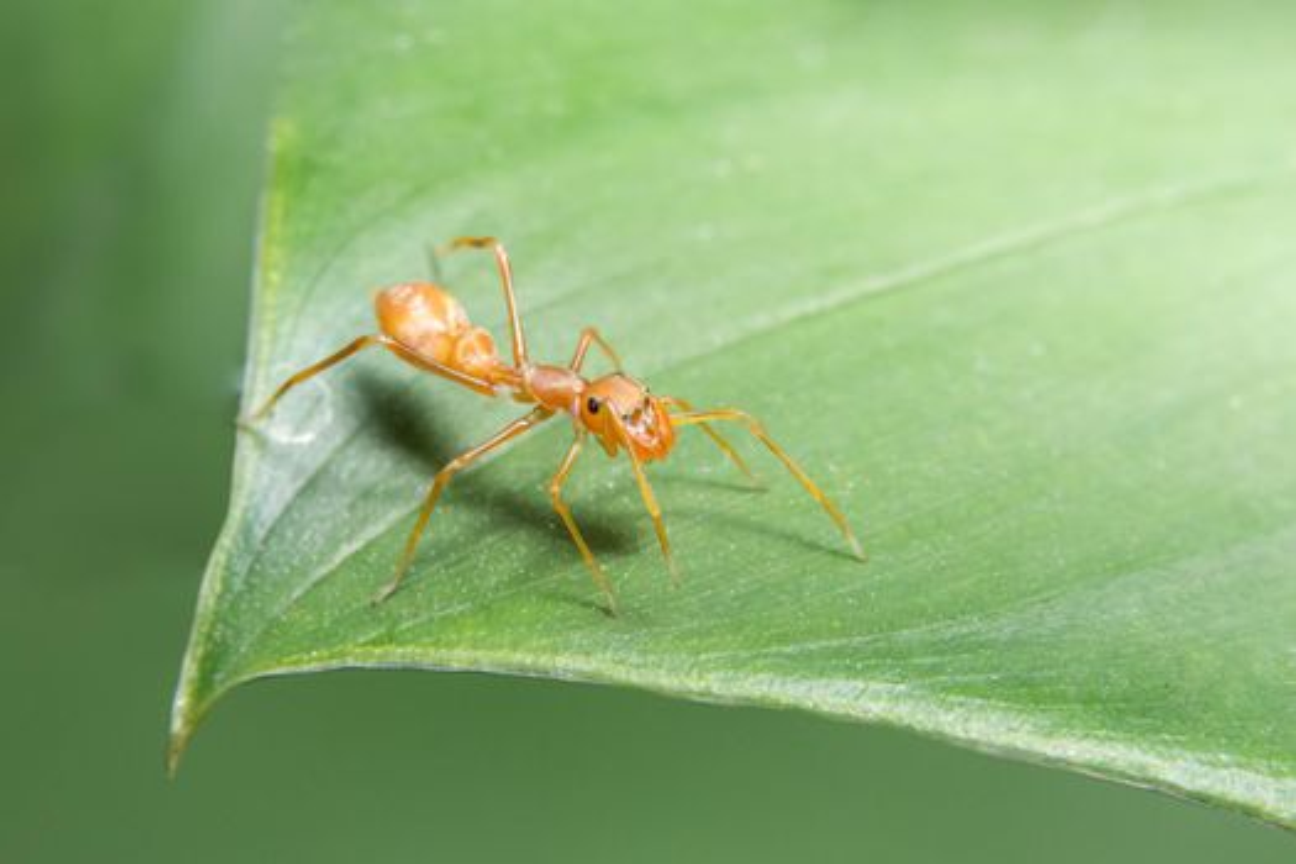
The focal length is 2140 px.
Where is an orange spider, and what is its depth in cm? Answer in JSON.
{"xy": [549, 391], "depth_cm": 4.6}
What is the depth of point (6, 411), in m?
0.048
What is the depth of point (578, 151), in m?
0.049
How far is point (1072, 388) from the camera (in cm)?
4.6
